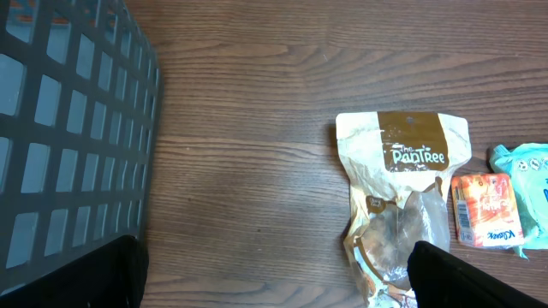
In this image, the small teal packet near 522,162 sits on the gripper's right.
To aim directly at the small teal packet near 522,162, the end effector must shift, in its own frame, down.
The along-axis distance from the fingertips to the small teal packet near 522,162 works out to 19.5 cm.
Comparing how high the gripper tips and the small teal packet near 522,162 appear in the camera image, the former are lower.
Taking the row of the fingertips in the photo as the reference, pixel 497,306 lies below it.
